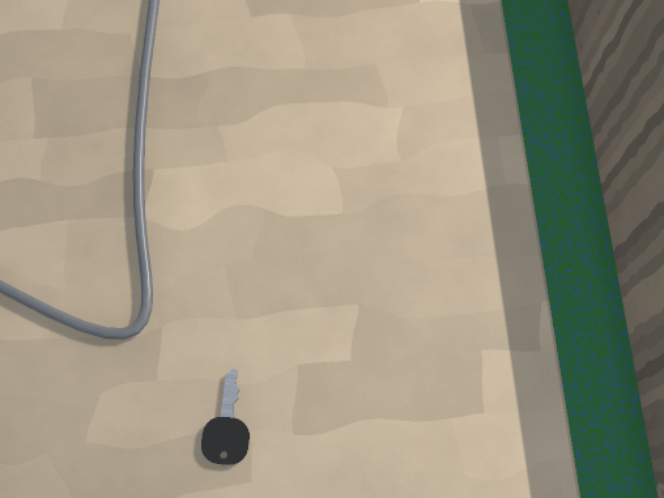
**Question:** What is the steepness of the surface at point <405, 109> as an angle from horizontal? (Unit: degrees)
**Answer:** 0

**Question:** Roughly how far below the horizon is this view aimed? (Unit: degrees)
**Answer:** 70

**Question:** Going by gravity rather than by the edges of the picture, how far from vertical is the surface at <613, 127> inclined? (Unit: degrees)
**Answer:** 0

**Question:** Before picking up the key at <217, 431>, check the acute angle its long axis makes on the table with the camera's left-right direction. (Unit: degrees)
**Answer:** 85

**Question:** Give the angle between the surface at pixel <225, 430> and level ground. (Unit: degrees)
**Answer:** 0

